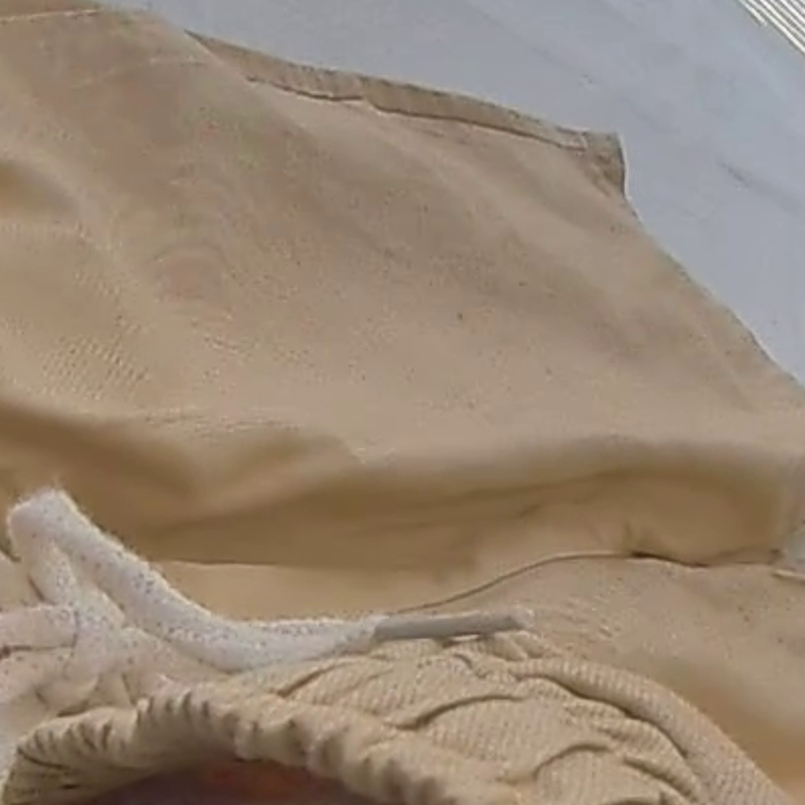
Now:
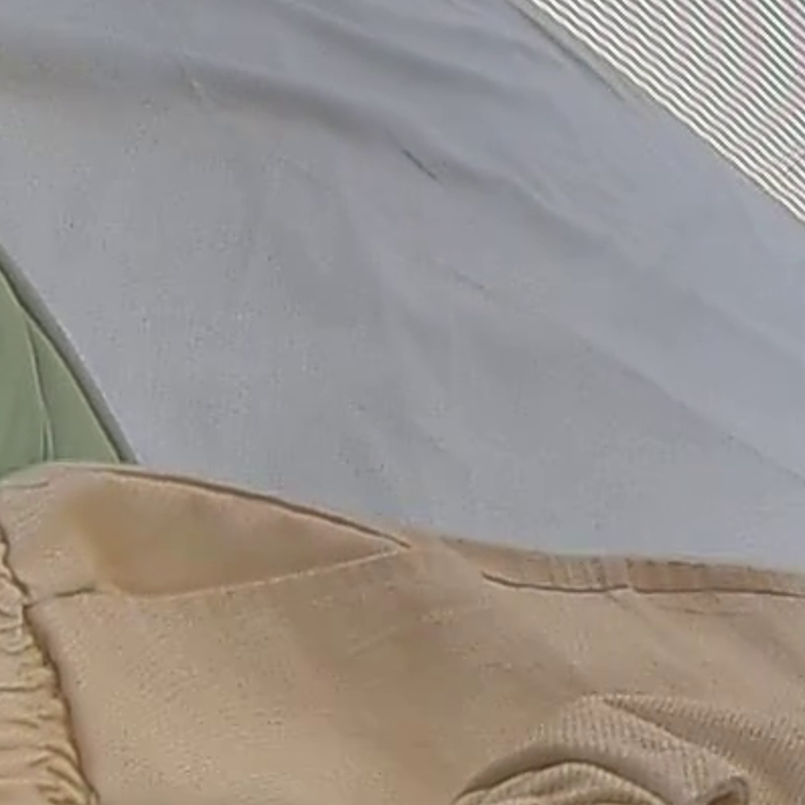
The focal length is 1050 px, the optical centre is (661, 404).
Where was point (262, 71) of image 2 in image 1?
out of view
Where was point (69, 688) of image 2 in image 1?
out of view
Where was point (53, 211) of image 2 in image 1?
out of view
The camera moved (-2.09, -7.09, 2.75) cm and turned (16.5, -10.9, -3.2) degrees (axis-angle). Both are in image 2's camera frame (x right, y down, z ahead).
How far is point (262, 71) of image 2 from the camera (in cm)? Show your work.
Match in image 1: out of view, so can't triangulate
Depth by eye ~ 45.9 cm
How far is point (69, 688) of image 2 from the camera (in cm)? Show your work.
Match in image 1: out of view, so can't triangulate
Depth by eye ~ 16.4 cm
